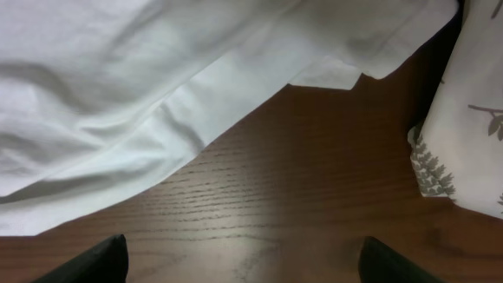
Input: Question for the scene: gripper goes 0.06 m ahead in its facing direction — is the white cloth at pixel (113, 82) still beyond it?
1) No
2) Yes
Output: 2
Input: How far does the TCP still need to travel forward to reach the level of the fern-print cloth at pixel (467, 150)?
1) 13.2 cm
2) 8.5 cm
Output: 2
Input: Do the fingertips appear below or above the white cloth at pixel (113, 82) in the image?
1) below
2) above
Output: 1
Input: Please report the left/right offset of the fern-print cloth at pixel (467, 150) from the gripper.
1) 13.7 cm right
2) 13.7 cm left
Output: 1
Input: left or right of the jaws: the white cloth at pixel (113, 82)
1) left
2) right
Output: 1
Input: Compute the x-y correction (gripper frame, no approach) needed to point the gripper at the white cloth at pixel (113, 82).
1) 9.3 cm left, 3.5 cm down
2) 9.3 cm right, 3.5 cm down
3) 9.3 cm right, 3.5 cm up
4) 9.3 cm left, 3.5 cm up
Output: 4
